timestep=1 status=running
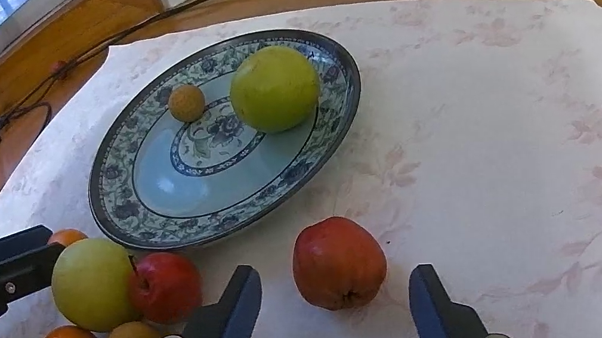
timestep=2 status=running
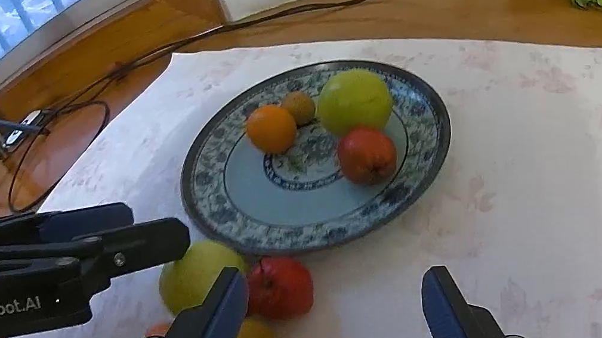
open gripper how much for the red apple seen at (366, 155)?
roughly 1.3 inches
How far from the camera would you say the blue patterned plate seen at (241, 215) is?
roughly 8.3 inches
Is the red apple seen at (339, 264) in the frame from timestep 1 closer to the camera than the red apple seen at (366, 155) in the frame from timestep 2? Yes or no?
yes
